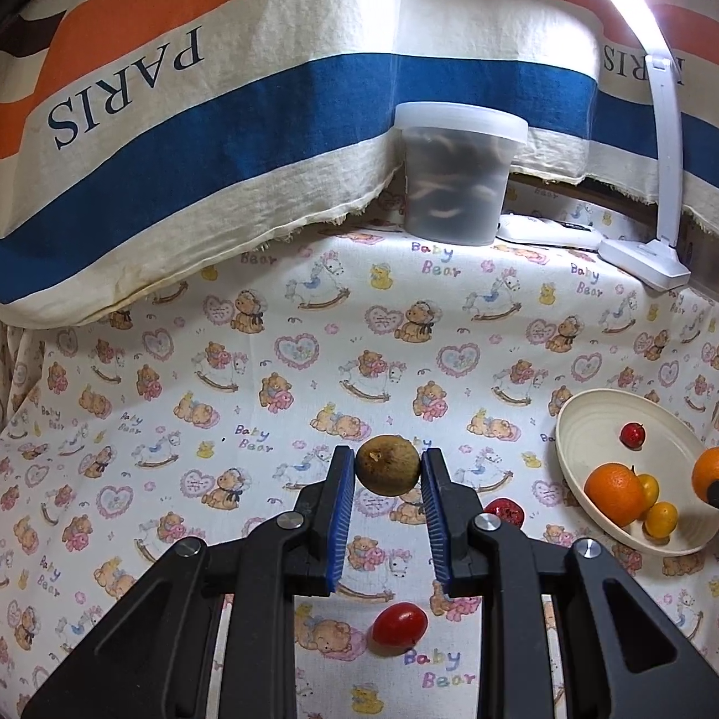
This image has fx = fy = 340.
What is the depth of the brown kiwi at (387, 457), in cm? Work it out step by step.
Real size ≈ 2.2 cm
Edge pixels: (387, 434), (387, 496)
Size in the image = 496 − 434 = 62 px
Distance from the camera = focal length × real size / size in the image = 340 × 2.2 / 62 = 12.1 cm
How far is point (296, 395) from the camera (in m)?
0.28
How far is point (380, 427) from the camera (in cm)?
27.6
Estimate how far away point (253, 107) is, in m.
0.15
